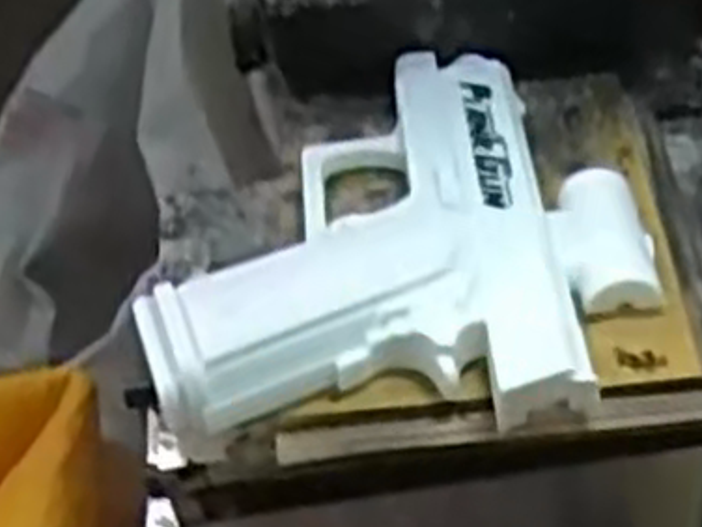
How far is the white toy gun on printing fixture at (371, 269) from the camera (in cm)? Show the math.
Endpoints: (133, 302), (663, 302)
True size ≈ 14.1 cm
Size in the image = 663 - 133 = 530 px
Focal length ≈ 1320 px
Distance from the camera = focal length · true size / size in the image = 1320 · 14.1 / 530 = 35.1 cm
